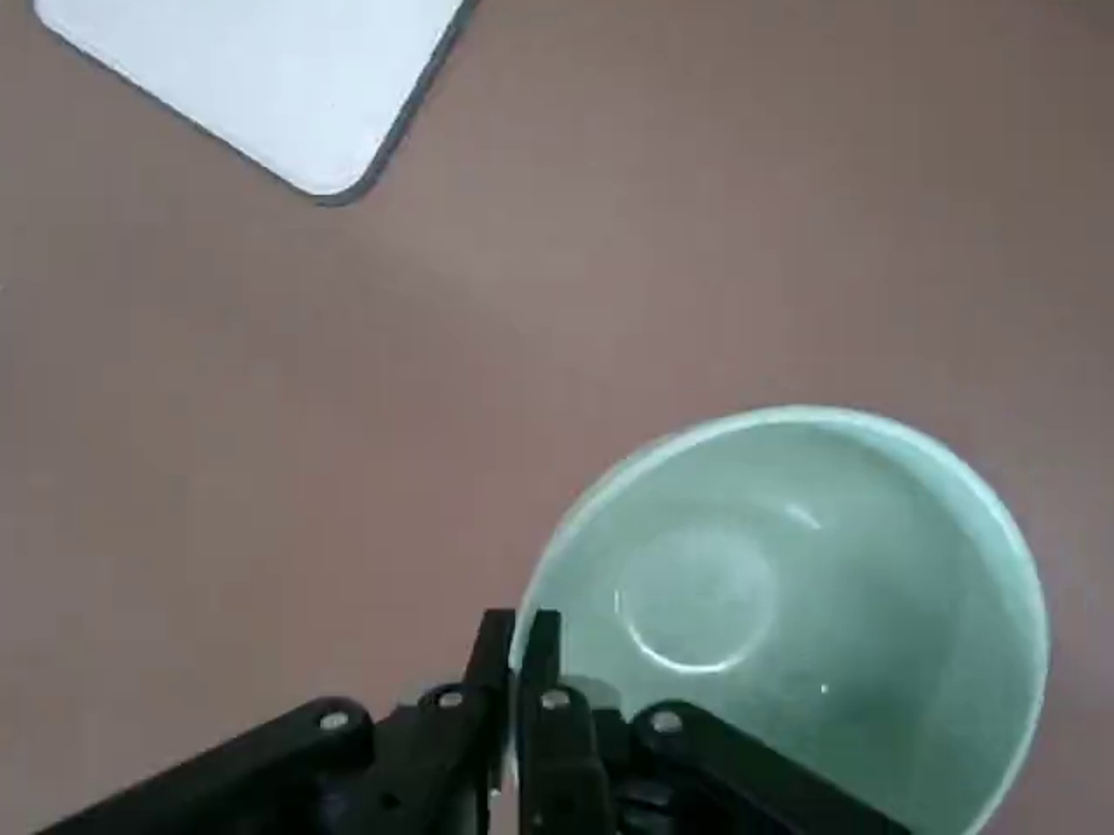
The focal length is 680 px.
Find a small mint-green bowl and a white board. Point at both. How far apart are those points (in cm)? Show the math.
Small mint-green bowl: at (803, 573), depth ≈ 18.1 cm
White board: at (307, 86), depth ≈ 47.5 cm
Gap in the image plane ≈ 37.3 cm
Depth gap = 47.5 − 18.1 = 29.4 cm
Straight-line distance = √(gap in the image plane² + depth gap²) = √(37.3² + 29.4²) = 47.5 cm
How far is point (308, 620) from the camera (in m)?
0.498
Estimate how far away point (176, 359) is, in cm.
50.7
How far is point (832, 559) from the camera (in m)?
0.176
